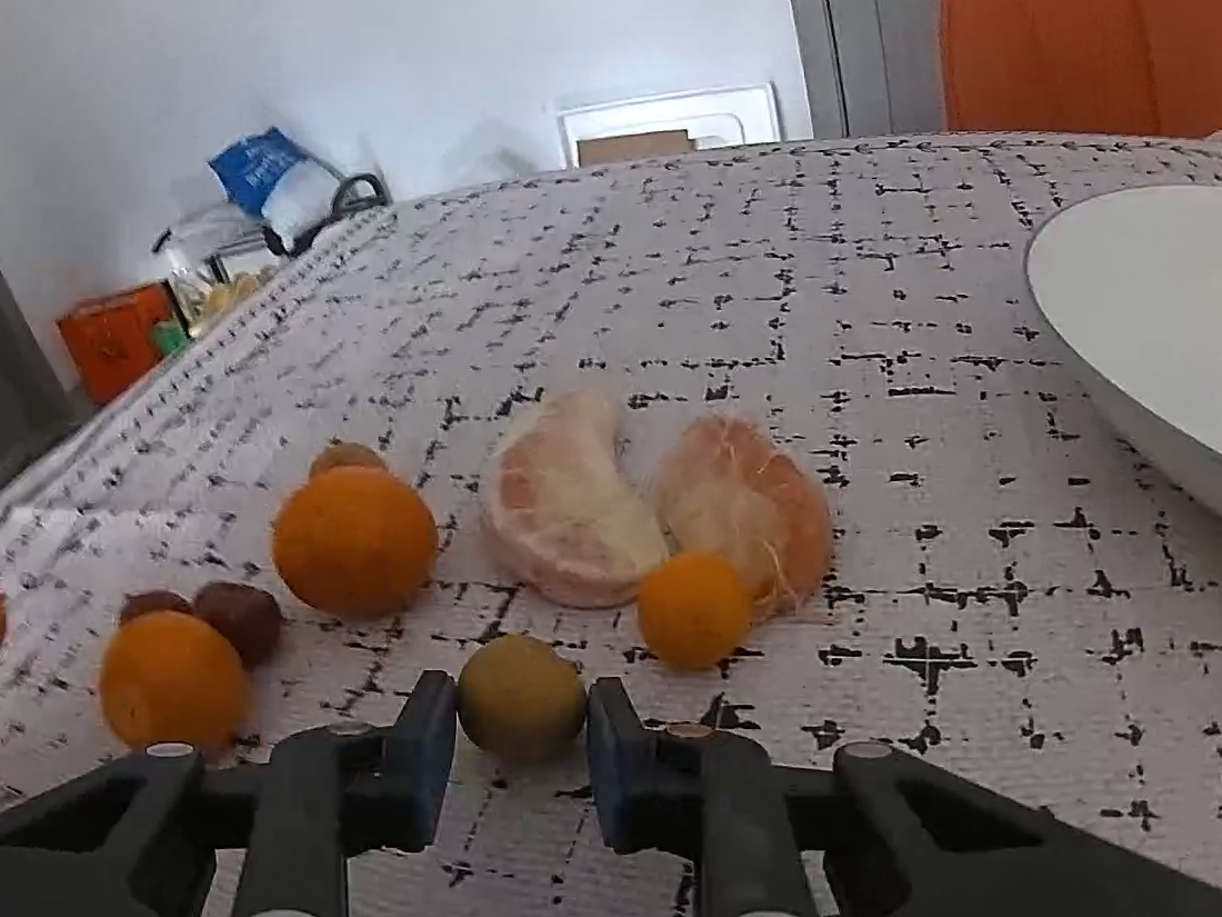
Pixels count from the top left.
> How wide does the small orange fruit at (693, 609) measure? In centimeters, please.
Approximately 2.5 cm.
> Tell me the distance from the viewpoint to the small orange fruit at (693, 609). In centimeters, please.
Somewhere near 17.0 cm.
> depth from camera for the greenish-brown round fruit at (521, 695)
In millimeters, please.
Roughly 137 mm from the viewpoint.
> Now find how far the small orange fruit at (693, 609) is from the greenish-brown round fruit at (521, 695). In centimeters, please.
Estimated: 5.0 cm.
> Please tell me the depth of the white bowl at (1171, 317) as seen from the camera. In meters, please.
About 0.208 m from the camera.
